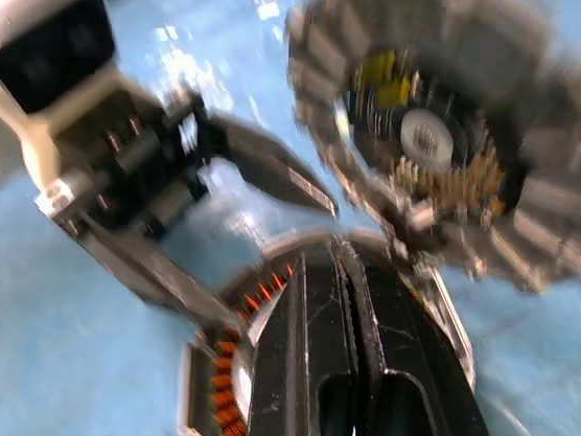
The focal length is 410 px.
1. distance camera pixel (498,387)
13.4 centimetres
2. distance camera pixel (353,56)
9.4 centimetres
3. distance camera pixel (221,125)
17.1 centimetres
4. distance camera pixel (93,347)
19.2 centimetres
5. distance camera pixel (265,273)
15.2 centimetres
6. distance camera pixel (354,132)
11.5 centimetres
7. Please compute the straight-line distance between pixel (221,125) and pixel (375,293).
11.8 centimetres
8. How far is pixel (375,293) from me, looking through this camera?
7.4 centimetres
